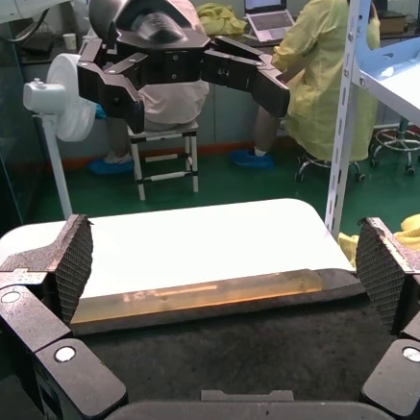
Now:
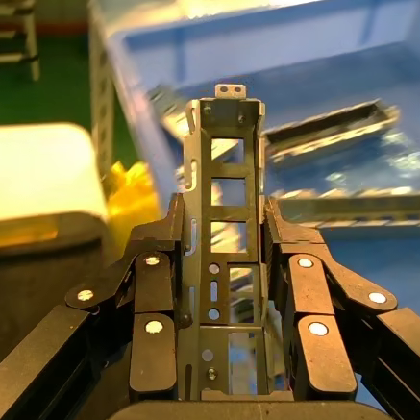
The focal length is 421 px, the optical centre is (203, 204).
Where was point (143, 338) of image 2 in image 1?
on the gripper
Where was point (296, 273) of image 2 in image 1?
on the gripper
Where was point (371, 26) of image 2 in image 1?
out of view
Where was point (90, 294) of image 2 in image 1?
on the gripper
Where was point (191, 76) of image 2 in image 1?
out of view
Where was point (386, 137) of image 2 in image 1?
out of view
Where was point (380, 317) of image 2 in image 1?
on the gripper
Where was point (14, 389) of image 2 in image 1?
on the gripper
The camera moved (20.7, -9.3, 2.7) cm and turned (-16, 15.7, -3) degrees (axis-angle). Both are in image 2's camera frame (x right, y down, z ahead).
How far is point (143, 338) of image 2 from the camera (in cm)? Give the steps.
In image 1: it moves with the camera, so can't triangulate
Estimated depth: about 8.5 cm
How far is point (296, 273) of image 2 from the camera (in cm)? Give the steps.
In image 1: it moves with the camera, so can't triangulate
Estimated depth: about 10.5 cm
